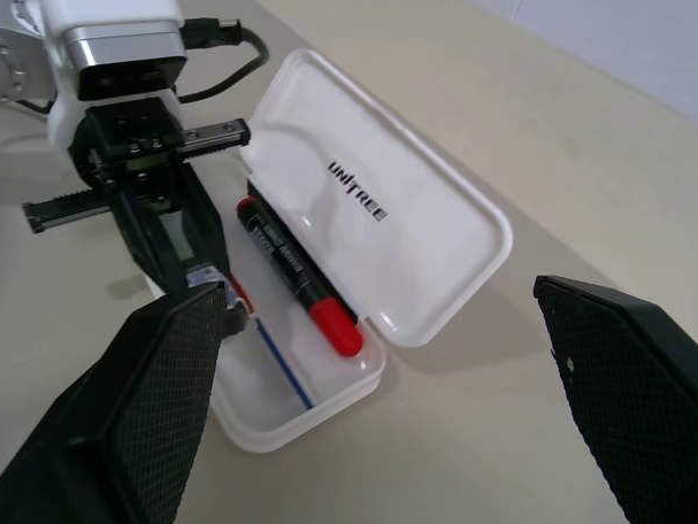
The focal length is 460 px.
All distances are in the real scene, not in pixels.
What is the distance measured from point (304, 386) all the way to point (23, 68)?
218 mm

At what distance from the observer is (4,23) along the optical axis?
211mm

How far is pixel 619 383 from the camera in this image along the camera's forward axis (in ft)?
0.237

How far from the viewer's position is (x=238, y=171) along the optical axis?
1.091ft

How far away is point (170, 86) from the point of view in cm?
20.9

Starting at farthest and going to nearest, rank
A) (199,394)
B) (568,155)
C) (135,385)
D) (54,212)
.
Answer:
(568,155) > (54,212) > (199,394) > (135,385)

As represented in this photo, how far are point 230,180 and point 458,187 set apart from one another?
0.174 meters

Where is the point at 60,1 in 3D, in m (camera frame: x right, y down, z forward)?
(-0.101, -0.091, 0.155)

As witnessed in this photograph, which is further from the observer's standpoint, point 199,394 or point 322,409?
point 322,409

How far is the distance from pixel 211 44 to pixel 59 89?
0.071 metres

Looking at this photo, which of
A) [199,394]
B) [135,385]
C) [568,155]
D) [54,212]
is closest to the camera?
[135,385]

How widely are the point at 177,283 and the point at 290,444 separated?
9.1cm

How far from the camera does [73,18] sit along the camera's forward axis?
156 millimetres

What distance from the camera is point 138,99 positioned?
0.668 ft

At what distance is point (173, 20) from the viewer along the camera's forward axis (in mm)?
176

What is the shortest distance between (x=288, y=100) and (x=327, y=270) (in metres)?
0.117

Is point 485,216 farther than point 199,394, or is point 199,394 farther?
point 485,216

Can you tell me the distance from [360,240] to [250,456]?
12.5 cm

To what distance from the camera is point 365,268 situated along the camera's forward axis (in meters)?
0.256

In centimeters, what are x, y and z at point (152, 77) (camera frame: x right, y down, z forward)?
(-8.4, -7.9, 19.1)

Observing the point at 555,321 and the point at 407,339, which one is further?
the point at 407,339

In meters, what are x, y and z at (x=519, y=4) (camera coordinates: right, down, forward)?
(0.268, -0.408, 0.703)

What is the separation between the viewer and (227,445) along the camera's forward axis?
207mm
